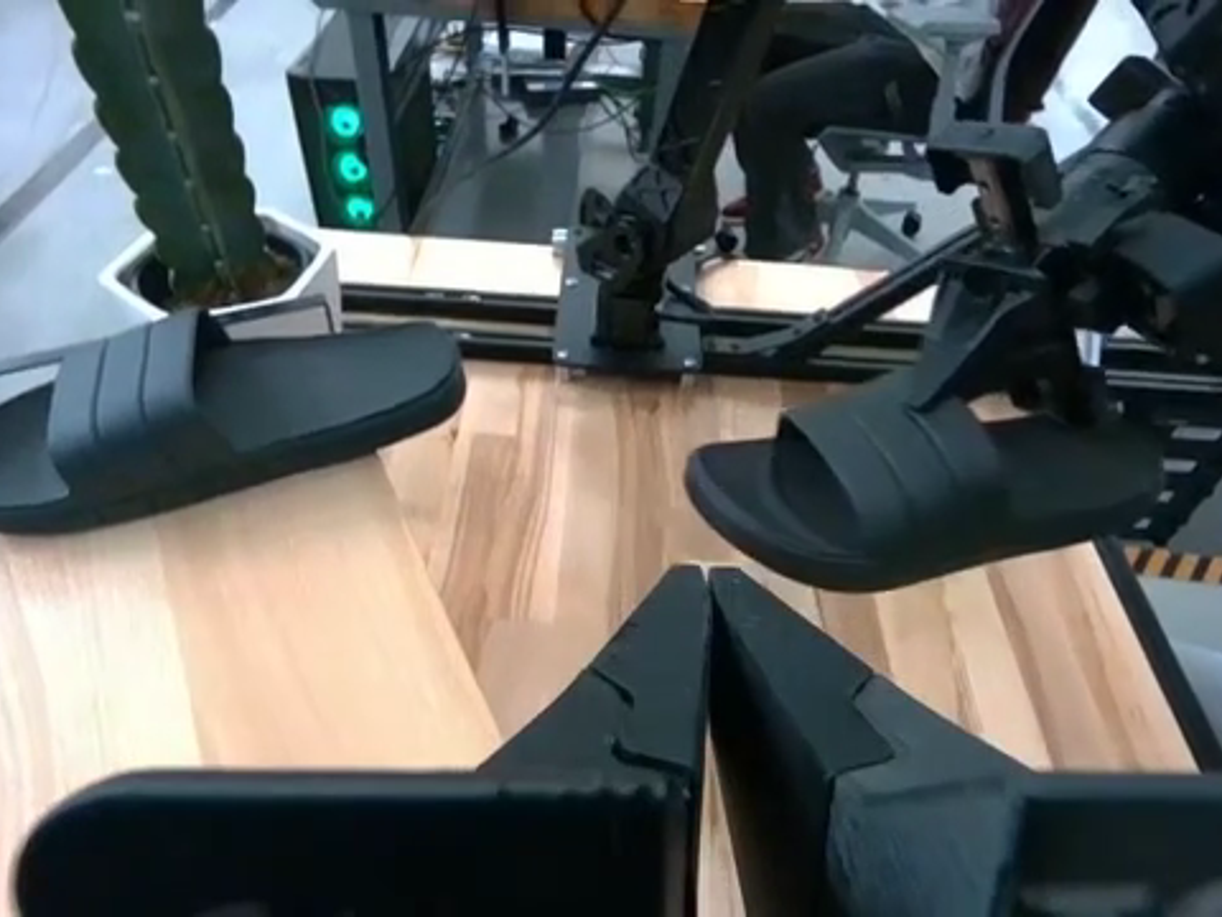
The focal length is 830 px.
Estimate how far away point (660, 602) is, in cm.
9.1
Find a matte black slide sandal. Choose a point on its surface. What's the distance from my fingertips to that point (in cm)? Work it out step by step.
Where the fingertips would meet: pixel (720, 610), depth ≈ 11.0 cm
Matte black slide sandal: pixel (184, 416), depth ≈ 35.4 cm
Forward = object depth - fingertip depth = 35.4 - 11.0 = 24.4 cm
Right of the fingertips ≈ -20.8 cm
Down from the fingertips ≈ -4.1 cm
Distance = sqrt(forward^2 + right^2 + down^2) = sqrt(24.4^2 + (-20.8)^2 + (-4.1)^2) = 32.3 cm
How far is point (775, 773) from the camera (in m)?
0.073
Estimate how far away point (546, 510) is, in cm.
61.5
